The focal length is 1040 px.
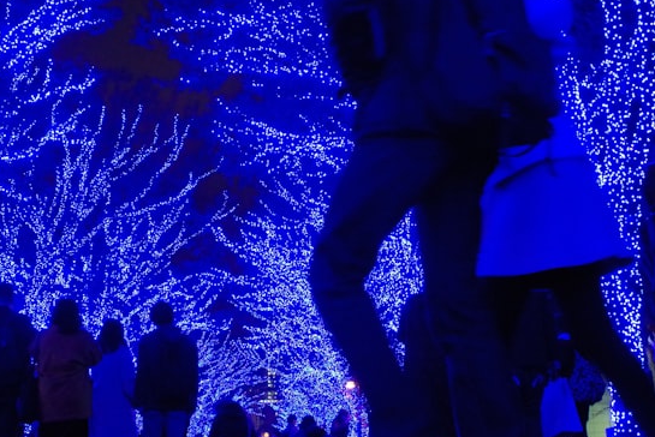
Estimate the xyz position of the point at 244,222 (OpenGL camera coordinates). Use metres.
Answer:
(-2.03, -0.10, -25.37)

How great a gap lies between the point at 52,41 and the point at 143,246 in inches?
365

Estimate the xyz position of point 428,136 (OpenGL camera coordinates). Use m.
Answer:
(0.34, 0.28, -3.52)

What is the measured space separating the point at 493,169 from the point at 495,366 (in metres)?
0.74

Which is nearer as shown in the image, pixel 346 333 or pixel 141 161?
pixel 346 333

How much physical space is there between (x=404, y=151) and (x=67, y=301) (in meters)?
6.03

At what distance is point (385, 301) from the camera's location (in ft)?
58.9

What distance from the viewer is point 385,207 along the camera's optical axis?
11.4 feet

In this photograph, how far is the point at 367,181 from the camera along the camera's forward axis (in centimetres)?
347

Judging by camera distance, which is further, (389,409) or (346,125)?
(346,125)

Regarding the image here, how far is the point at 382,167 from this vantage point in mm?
3464

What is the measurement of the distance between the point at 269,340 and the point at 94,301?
577 inches

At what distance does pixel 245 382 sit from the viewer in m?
44.4

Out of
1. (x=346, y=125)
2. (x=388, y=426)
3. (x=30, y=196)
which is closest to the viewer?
(x=388, y=426)

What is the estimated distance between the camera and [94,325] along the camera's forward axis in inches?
926

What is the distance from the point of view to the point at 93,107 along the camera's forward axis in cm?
2217

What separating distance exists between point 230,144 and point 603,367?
17.1 m

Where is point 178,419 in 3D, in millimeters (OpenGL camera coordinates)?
(-1405, -1898, -9728)

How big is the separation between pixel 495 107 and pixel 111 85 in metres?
20.6

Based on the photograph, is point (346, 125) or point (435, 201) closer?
point (435, 201)

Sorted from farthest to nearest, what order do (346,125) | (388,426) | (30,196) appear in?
(30,196)
(346,125)
(388,426)

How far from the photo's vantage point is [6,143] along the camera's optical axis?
1760cm

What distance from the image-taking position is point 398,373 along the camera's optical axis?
3526mm
